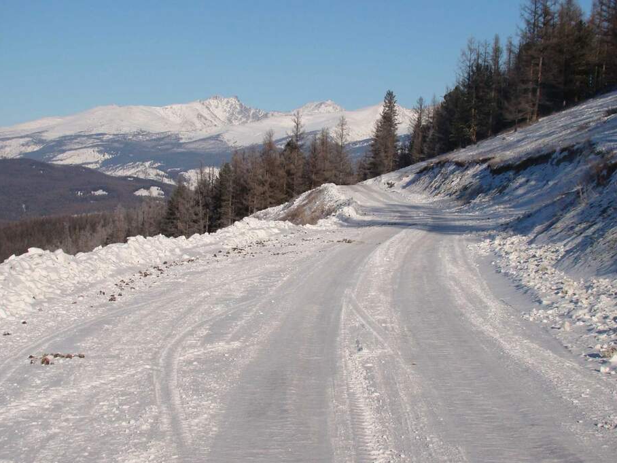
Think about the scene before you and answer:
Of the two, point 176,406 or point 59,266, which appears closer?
point 176,406

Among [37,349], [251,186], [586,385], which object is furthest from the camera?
[251,186]

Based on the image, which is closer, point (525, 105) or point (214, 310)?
point (214, 310)

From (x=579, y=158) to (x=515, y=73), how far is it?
38.2 meters

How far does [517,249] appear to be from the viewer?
1539 cm

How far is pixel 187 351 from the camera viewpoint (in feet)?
23.9

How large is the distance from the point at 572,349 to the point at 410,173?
4838 centimetres

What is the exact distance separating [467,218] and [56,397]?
73.6ft

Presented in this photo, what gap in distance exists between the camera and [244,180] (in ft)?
197

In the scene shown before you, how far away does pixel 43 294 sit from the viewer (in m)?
10.3

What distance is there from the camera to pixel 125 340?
25.4 feet

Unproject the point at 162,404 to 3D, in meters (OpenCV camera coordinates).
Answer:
(-1.52, 1.81, 5.49)

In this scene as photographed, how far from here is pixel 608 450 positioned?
4.56 metres

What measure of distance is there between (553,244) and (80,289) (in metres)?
12.0

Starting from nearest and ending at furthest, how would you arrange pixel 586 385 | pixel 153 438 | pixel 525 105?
pixel 153 438 → pixel 586 385 → pixel 525 105

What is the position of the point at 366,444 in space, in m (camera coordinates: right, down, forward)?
(0.52, 1.90, 4.72)

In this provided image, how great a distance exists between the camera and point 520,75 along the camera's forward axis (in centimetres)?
5278

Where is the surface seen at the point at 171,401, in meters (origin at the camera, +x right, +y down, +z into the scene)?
(-1.45, 1.80, 5.58)

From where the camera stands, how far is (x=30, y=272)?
1079 centimetres

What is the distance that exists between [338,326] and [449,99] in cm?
6780

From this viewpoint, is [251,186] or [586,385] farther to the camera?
[251,186]

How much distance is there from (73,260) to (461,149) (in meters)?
47.7

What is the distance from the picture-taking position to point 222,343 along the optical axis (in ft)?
25.3
